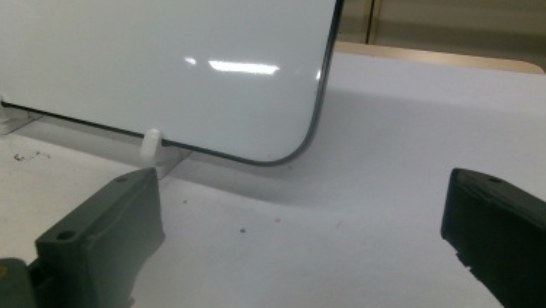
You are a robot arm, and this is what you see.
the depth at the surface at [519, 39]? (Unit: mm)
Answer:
1173 millimeters
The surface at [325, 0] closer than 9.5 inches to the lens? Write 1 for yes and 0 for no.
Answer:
1
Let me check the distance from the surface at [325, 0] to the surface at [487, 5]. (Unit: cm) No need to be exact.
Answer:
129 centimeters
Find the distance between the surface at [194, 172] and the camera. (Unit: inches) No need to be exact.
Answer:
9 inches
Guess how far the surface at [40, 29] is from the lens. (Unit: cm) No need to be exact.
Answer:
26 centimeters
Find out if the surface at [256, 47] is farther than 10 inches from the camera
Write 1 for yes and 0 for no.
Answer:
0
